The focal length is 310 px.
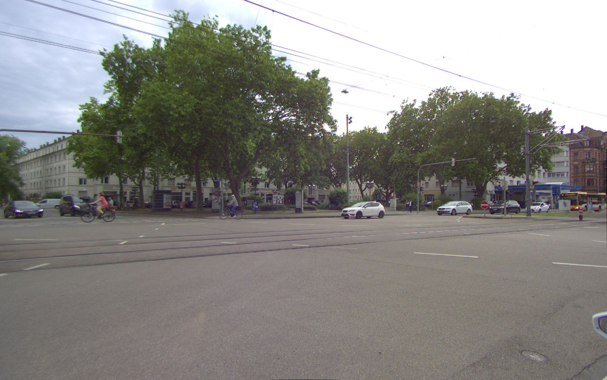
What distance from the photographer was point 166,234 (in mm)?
11342

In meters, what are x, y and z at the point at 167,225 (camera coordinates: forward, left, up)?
(15.01, 6.66, -1.53)

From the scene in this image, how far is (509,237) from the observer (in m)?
10.6

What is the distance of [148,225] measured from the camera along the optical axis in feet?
48.8

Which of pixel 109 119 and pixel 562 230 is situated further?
pixel 109 119

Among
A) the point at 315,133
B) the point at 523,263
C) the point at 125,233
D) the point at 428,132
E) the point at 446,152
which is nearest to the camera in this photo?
the point at 523,263

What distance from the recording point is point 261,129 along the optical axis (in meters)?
28.4

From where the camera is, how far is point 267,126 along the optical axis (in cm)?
2790

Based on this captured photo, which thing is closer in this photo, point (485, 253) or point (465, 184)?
point (485, 253)

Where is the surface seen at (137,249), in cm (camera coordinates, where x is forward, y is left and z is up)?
(812, 440, -142)

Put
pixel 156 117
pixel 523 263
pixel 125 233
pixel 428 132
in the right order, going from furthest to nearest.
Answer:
pixel 428 132 → pixel 156 117 → pixel 125 233 → pixel 523 263

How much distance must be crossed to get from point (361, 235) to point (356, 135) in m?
65.4

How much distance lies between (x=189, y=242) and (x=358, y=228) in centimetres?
714

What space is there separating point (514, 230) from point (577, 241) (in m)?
2.95

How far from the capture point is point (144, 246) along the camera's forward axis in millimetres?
8368

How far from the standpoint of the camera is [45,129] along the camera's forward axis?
1960 centimetres

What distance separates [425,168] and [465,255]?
49.4 metres

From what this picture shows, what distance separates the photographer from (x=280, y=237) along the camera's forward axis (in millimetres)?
10591

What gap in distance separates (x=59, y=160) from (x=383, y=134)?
78.9 meters

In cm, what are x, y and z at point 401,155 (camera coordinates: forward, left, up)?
(6148, -1899, 691)

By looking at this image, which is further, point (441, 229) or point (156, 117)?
point (156, 117)

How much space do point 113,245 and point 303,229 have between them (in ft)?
22.8

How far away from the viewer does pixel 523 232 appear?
40.3 ft
